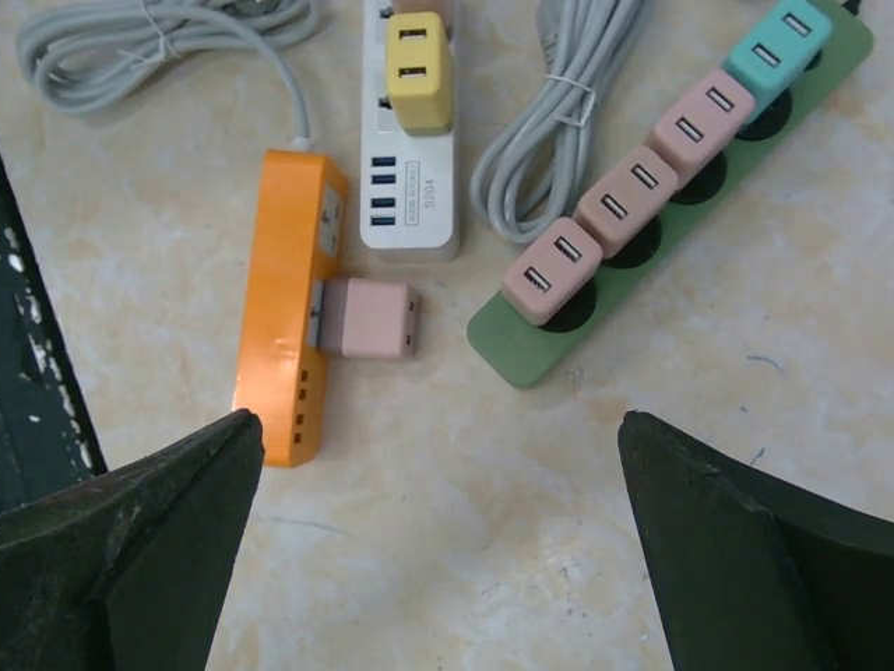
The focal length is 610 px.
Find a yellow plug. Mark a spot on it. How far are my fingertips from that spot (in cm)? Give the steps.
Where the fingertips would meet: pixel (443, 423), depth ≈ 14.9 cm
Yellow plug: pixel (421, 84), depth ≈ 26.5 cm
Forward = object depth − fingertip depth = 26.5 − 14.9 = 11.6 cm
Right of the fingertips ≈ -1.3 cm
Down from the fingertips ≈ -13.3 cm
Distance = √(forward² + right² + down²) = √(11.6² + (-1.3)² + (-13.3)²) = 17.7 cm
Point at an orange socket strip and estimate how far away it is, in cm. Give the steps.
Location: (305, 182)
Edges: (272, 464), (306, 154)
Span in the image = √((306 − 272)² + (464 − 154)²) = 312 px
Real span ≈ 15.2 cm
Depth = focal length × real span ÷ span in the image = 610 × 15.2 ÷ 312 = 29.7 cm
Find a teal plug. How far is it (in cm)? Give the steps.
Location: (770, 56)
Edges: (750, 32), (797, 79)
Span in the image = √((797 − 750)² + (79 − 32)²) = 66 px
Real span ≈ 2.8 cm
Depth = focal length × real span ÷ span in the image = 610 × 2.8 ÷ 66 = 25.9 cm
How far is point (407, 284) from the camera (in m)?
0.31
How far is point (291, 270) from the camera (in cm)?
29.3
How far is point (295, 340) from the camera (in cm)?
29.0
